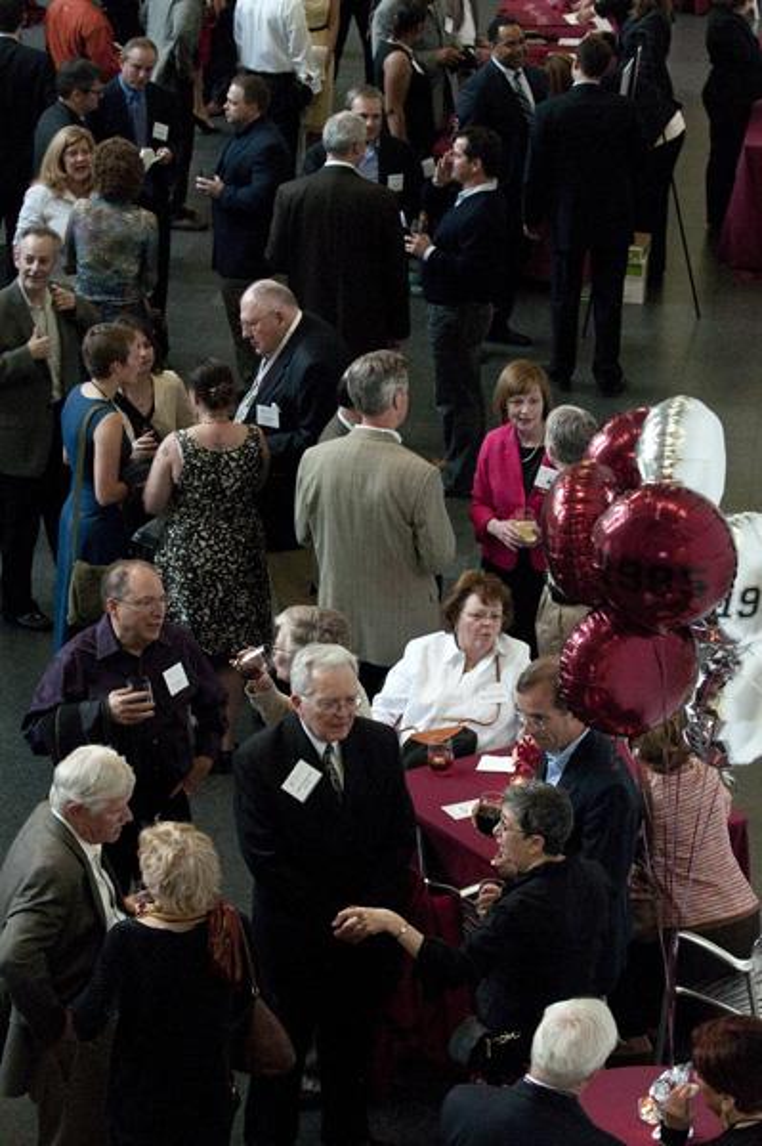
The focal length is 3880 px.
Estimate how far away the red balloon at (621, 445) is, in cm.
794.3
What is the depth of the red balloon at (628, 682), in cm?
726.6
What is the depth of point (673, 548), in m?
6.73
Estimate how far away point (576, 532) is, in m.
7.54
